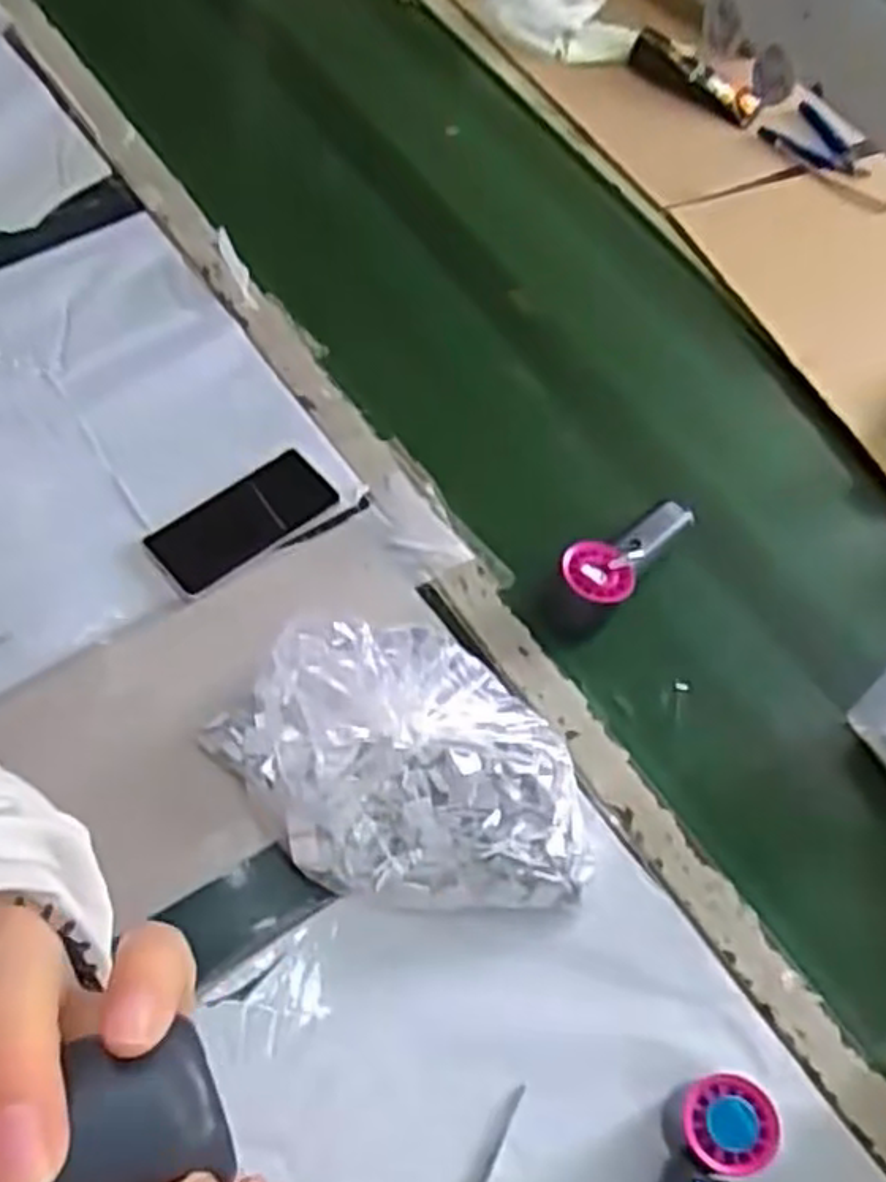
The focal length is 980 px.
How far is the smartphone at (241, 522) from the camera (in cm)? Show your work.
Opposite edges: (162, 570), (319, 472)
True size across the view ≈ 15.2 cm
Apparent size = sqrt((319 - 162)^2 + (570 - 472)^2) = 185 px
Distance = focal length * true size / apparent size = 980 * 15.2 / 185 = 80.5 cm
